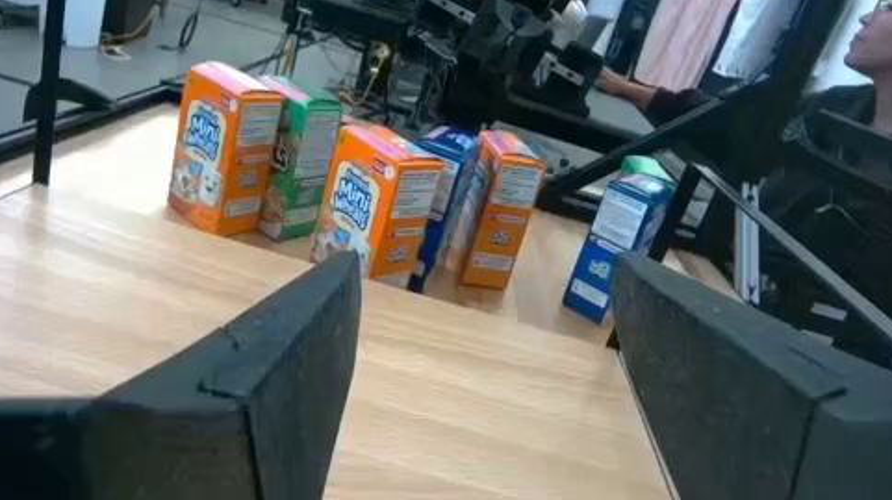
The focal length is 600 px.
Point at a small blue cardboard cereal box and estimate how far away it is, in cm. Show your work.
Location: (637, 200)
Edge pixels: (587, 316), (647, 174)
Size in pixels = √((647 - 587)² + (316 - 174)²) = 154 px
Physical size ≈ 13.3 cm
Depth = focal length × physical size / size in pixels = 600 × 13.3 / 154 = 51.8 cm
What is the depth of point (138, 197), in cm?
50.6
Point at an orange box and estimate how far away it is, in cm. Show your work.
Location: (229, 123)
Edge pixels: (177, 140), (268, 158)
Size in pixels = √((268 - 177)² + (158 - 140)²) = 93 px
Physical size ≈ 7.7 cm
Depth = focal length × physical size / size in pixels = 600 × 7.7 / 93 = 49.7 cm
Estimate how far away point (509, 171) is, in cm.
49.1
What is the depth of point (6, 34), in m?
3.60
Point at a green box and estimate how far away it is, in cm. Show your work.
Location: (310, 119)
Edge pixels: (300, 87), (300, 236)
Size in pixels = 236 - 87 = 149 px
Physical size ≈ 12.7 cm
Depth = focal length × physical size / size in pixels = 600 × 12.7 / 149 = 51.1 cm
